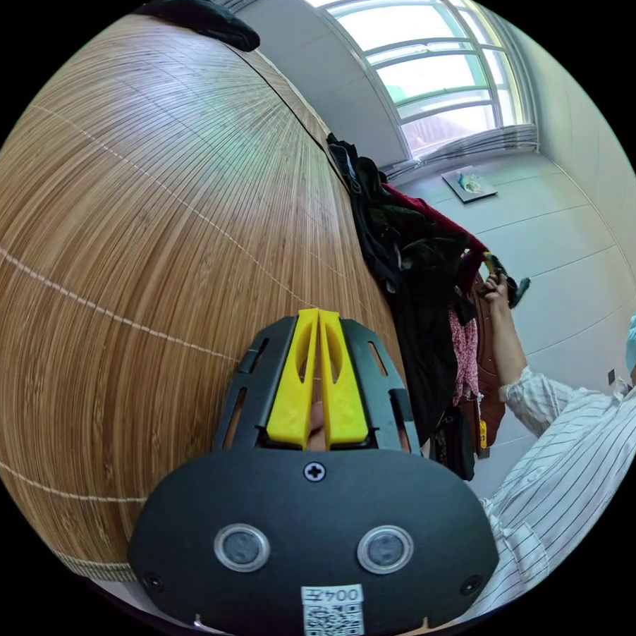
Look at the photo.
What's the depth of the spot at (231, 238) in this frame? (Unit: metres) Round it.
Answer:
0.11 m
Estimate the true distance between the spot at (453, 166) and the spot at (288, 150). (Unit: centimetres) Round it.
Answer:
255 cm
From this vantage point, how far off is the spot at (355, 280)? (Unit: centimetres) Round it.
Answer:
32 cm
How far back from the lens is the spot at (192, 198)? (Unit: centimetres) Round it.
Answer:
9 cm
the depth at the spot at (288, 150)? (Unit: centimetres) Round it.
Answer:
24 cm
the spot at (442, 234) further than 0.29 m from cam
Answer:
yes
